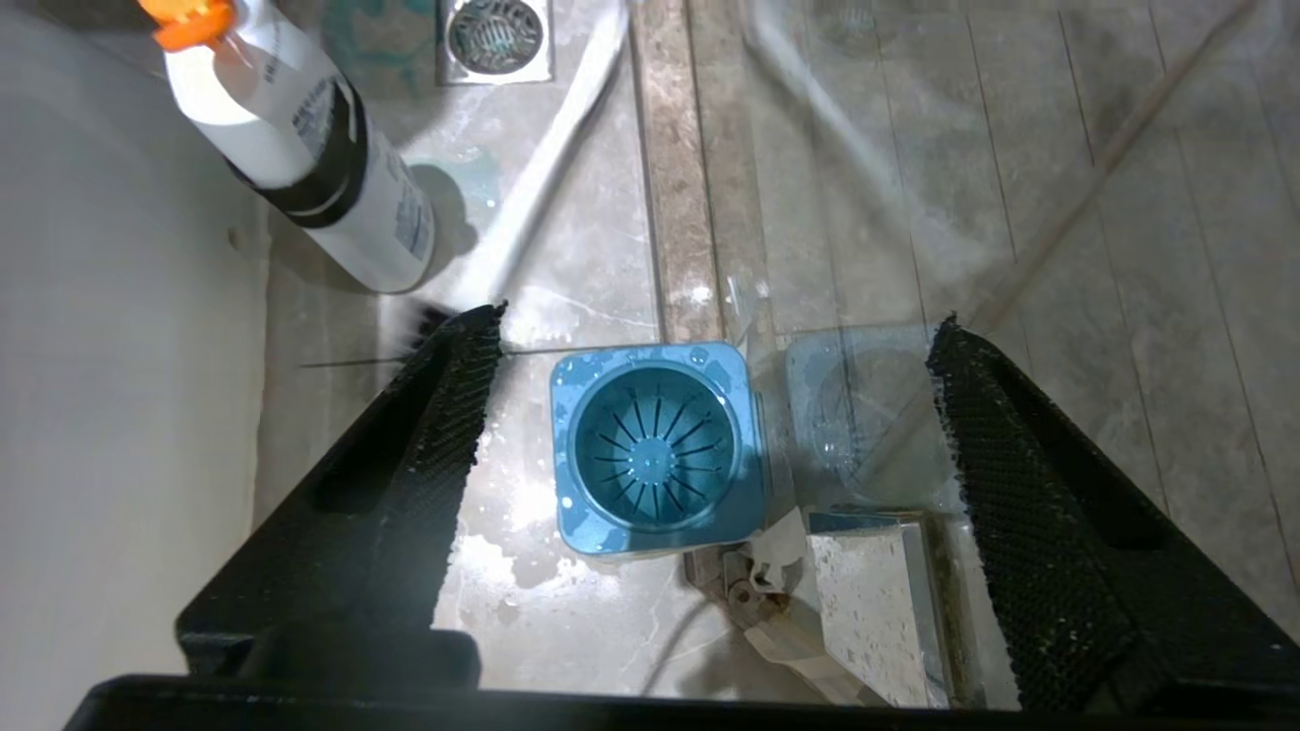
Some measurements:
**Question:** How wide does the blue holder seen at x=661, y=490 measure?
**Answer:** Maybe 10.1 cm.

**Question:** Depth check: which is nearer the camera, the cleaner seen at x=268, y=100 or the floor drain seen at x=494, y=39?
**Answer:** Closer: the cleaner

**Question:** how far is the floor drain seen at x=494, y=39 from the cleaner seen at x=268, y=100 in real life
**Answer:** 30.4 cm

